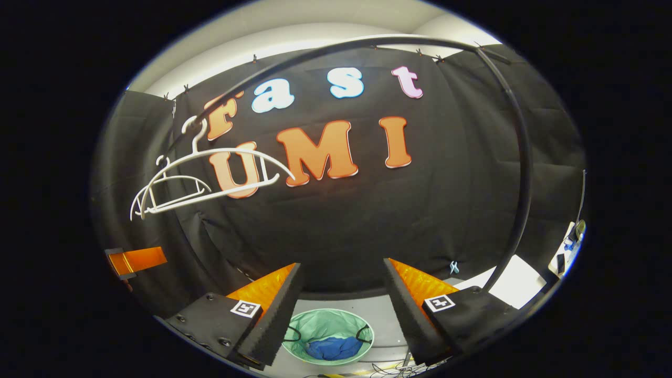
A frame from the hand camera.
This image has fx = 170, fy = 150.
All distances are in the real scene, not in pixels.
point (373, 148) to point (466, 259) dist = 139 cm
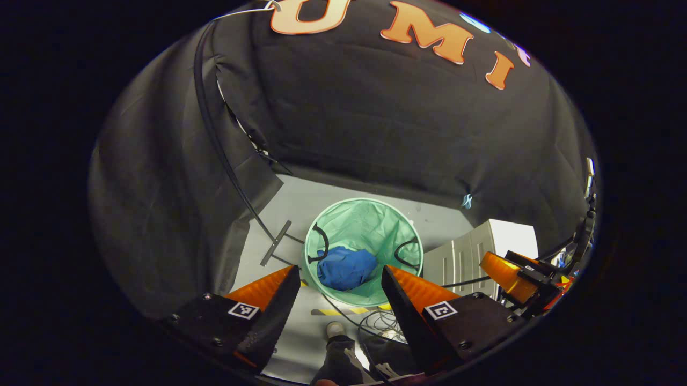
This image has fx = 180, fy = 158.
point (300, 209) to point (312, 99) dist = 70 cm
